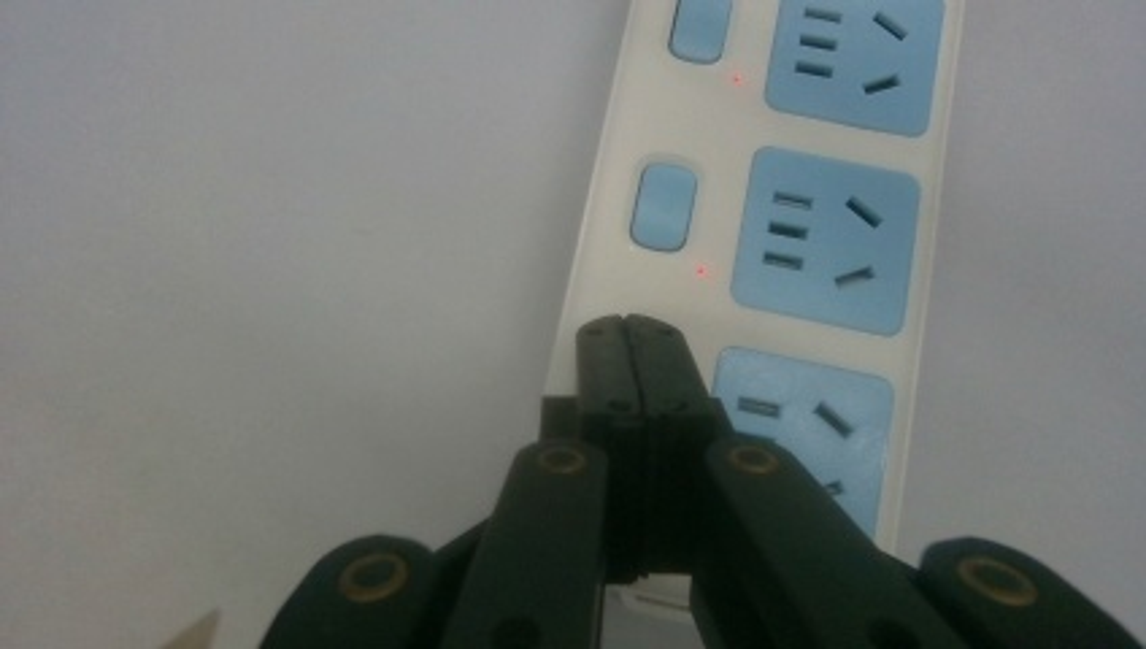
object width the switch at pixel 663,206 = 11 mm.
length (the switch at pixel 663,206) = 19 mm.
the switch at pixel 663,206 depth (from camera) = 122 mm.
